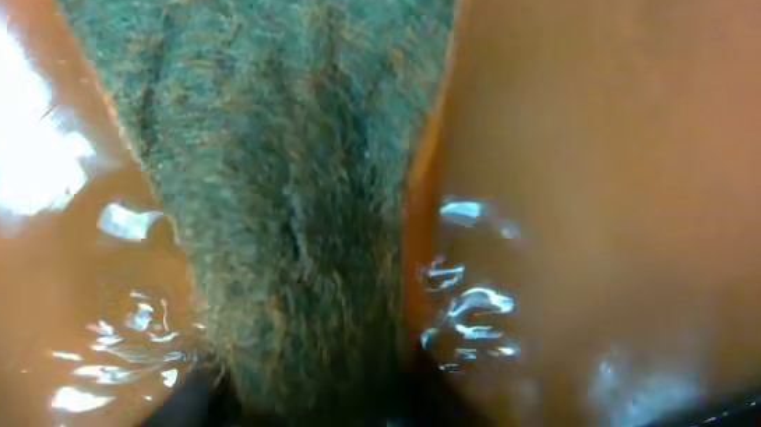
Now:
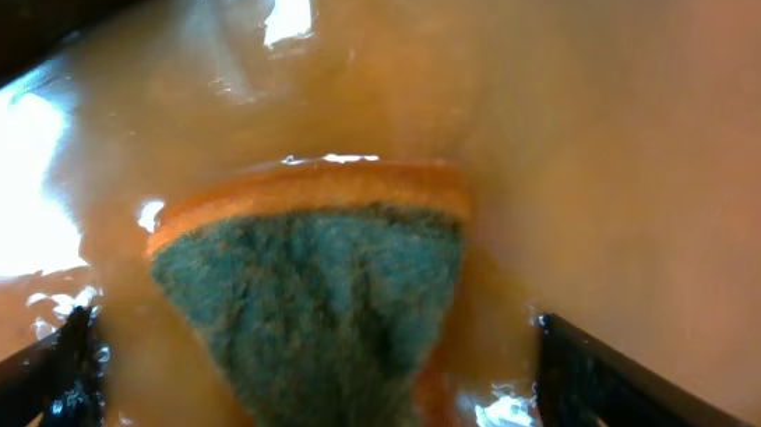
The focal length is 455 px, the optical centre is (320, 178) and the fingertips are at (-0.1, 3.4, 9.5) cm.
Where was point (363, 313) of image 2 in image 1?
[326, 78]
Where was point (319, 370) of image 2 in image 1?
[257, 131]
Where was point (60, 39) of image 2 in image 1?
out of view
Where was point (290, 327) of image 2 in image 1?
[224, 75]
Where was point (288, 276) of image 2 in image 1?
[226, 13]
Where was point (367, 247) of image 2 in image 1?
out of view
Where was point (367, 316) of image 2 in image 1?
[332, 84]
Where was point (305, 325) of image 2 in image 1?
[244, 77]
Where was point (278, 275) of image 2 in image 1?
[213, 7]
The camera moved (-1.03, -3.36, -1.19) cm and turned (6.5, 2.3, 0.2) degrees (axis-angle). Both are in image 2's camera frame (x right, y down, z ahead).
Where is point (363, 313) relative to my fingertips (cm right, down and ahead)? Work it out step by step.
In image 1: (326, 78)
Lens distortion: small
With the camera's turn undone = (326, 78) rotated by (-6.5, -2.3, -0.2) degrees = (308, 131)
Shift in y = 131 - 313 = -182 px
Pixels from centre = 131 - 178 = -47 px
Depth = (focal length * move down - pixels from centre * move ahead) / shift = (455 * (-3.36) - (-47) * (-1.19)) / (-182) = (-1528.8 - 55.93) / (-182) = -1584.73 / (-182) = 8.7 cm
Right of the camera = (x - centre x) * depth / focal length = (363 - 320) * 8.7 / 455 = 0.8 cm
Down from the camera = (y - centre y) * depth / focal length = (313 - 178) * 8.7 / 455 = 2.6 cm
Offset = (right, down, depth) - fingertips = (0.8, 2.6, 8.7) - (-0.1, 3.4, 9.5) = (0.9, -0.8, -0.8) cm
Between the fingers? maybe
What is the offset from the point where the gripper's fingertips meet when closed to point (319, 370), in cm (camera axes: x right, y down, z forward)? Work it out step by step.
In image 1: (257, 131)
Lens distortion: small
With the camera's turn undone = (257, 131) rotated by (-6.5, -2.3, -0.2) degrees = (239, 183)
Shift in y = 183 - 370 = -187 px
Pixels from centre = 183 - 178 = 5 px
Depth = (focal length * move down - pixels from centre * move ahead) / shift = (455 * (-3.36) - 5 * (-1.19)) / (-187) = (-1528.8 - (-5.95)) / (-187) = -1522.85 / (-187) = 8.1 cm
Right of the camera = (x - centre x) * depth / focal length = (319 - 320) * 8.1 / 455 = 0.0 cm
Down from the camera = (y - centre y) * depth / focal length = (370 - 178) * 8.1 / 455 = 3.4 cm
Offset = (right, down, depth) - fingertips = (0.0, 3.4, 8.1) - (-0.1, 3.4, 9.5) = (0.1, 0.0, -1.4) cm
Between the fingers? yes
